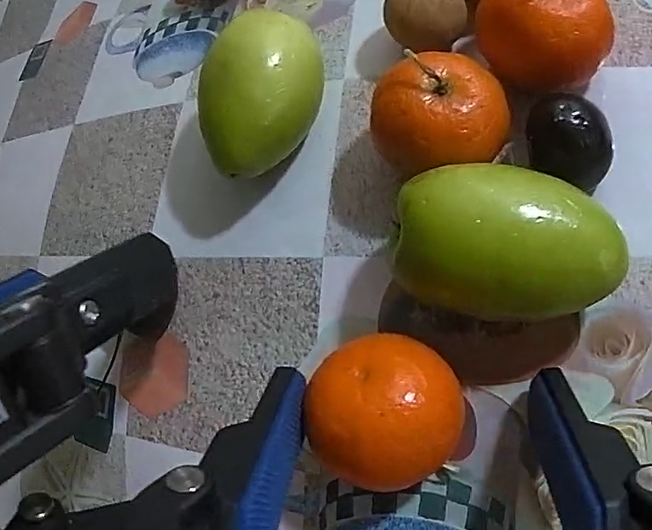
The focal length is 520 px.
Out of the spot at pixel (340,169) and the spot at pixel (64,37), the one further from the camera is the spot at pixel (64,37).
Measured from the camera, the closer of the spot at pixel (166,50) and the spot at pixel (40,513) is the spot at pixel (40,513).
Of the spot at pixel (137,186) and the spot at pixel (336,290), the shallower in depth is the spot at pixel (336,290).
The spot at pixel (336,290) and the spot at pixel (92,175) are 0.12 m apart.
Going straight from the spot at pixel (40,513) to the spot at pixel (64,37) covers 0.26 m.
Measured in 3D, the distance from the spot at pixel (340,169) to the spot at pixel (137,186) is 0.08 m.
